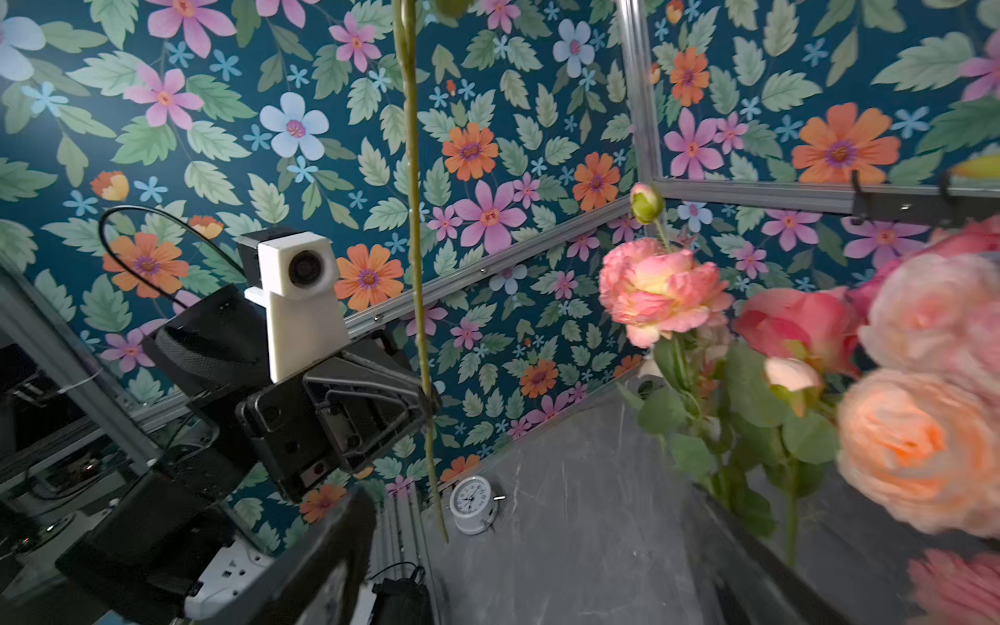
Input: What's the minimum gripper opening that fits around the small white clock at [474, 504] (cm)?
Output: About 8.1 centimetres, judging by the image.
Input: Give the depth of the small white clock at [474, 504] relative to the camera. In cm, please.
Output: Maybe 65.5 centimetres.
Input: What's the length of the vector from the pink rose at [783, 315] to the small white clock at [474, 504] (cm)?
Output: Roughly 59.2 centimetres.
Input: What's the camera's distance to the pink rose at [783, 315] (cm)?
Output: Somewhere near 25.5 centimetres.
